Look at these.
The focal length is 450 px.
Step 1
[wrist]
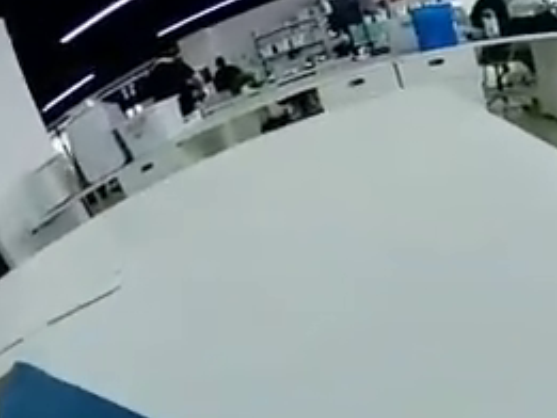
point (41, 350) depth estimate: 0.43 metres.
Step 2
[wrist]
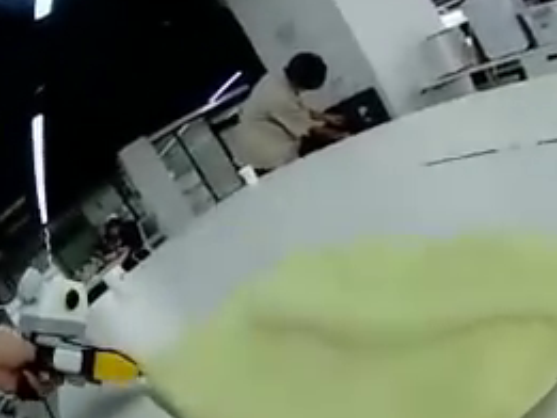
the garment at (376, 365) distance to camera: 0.20 metres.
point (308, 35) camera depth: 3.03 metres.
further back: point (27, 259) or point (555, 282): Point (27, 259).
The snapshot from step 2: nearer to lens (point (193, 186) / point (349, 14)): Point (349, 14).
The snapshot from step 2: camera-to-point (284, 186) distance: 1.19 metres.
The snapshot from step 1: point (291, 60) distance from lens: 5.92 metres.
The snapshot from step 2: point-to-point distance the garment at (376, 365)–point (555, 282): 0.10 metres.
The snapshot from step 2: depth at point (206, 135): 6.46 metres.
